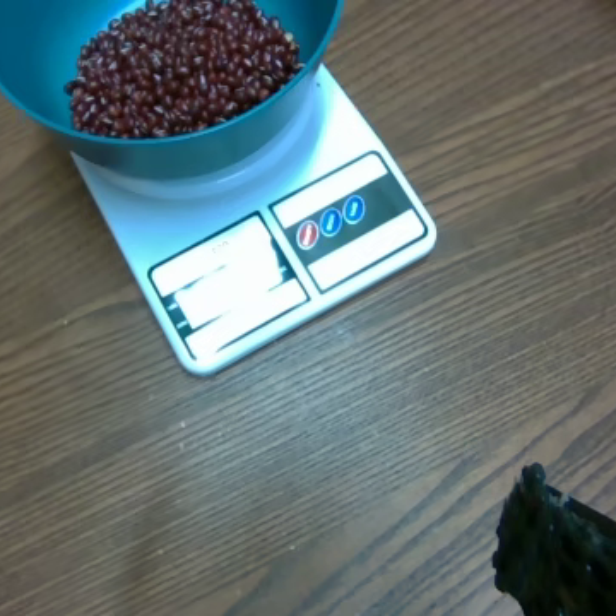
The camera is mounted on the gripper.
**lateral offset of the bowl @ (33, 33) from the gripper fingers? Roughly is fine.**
11 cm to the left

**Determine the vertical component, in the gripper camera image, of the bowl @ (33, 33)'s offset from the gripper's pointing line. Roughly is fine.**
7 cm up

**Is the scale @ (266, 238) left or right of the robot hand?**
right

